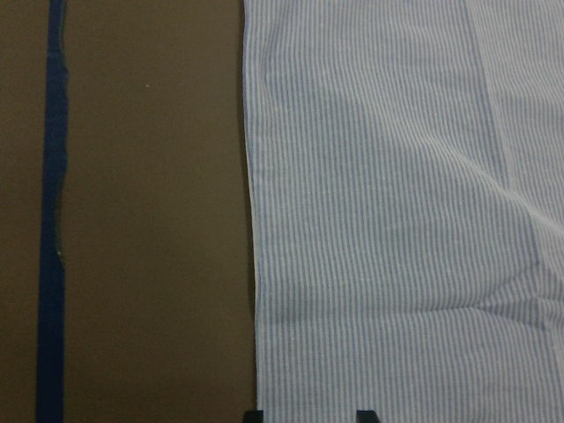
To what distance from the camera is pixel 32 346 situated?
0.162 metres

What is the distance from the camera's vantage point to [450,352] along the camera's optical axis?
0.185 meters

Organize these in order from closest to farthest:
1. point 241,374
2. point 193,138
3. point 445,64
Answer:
point 241,374 < point 193,138 < point 445,64

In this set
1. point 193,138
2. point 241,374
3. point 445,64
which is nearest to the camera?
point 241,374

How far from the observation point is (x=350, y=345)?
18.0cm

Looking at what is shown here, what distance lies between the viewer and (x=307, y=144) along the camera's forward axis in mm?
203

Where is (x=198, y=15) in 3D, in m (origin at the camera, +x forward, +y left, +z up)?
(0.211, 0.043, 0.102)

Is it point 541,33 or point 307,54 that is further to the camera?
point 541,33

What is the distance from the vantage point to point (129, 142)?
189 millimetres

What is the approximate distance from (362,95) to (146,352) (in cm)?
15.9

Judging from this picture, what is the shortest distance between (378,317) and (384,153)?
79 mm

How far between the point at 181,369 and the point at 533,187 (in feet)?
0.638

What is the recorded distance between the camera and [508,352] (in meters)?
0.189

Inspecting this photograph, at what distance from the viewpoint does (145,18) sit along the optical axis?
206 mm

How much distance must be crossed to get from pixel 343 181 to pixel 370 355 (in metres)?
0.081

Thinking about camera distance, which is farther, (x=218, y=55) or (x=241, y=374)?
(x=218, y=55)

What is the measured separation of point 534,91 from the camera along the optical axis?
0.227m

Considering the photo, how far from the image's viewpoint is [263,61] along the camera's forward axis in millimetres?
208

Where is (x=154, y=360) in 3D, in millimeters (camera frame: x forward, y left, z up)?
(168, 52, -60)

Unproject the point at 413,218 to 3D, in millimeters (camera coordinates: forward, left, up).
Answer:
(197, -63, -2)

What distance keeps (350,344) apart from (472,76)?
0.518 ft

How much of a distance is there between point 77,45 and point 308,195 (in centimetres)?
13.3
